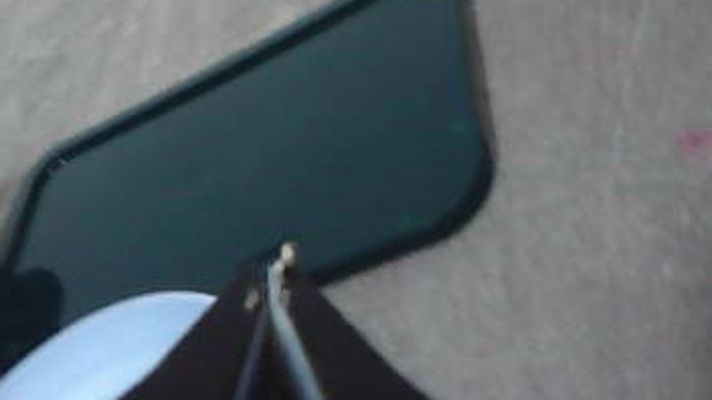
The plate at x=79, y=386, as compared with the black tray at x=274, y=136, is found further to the left in the image.
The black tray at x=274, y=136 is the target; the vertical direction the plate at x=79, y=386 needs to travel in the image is up.
